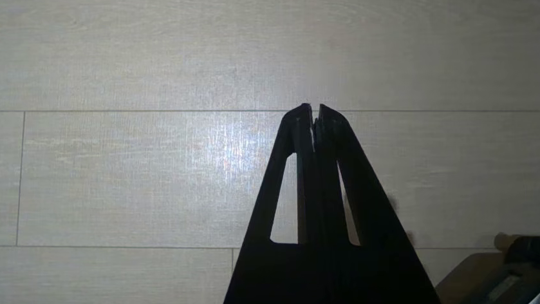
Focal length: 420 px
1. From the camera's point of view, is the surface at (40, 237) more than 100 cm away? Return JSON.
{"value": false}
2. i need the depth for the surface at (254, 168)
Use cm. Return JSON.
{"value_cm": 60.4}
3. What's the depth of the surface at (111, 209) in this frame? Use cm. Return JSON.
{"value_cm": 60.8}
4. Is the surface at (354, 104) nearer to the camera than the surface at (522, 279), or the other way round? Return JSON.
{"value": "surface at (522, 279)"}
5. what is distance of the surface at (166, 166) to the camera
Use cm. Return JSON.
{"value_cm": 60.9}
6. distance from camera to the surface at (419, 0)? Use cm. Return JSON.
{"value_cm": 61.0}
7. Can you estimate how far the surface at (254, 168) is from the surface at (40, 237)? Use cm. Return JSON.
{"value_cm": 32.5}
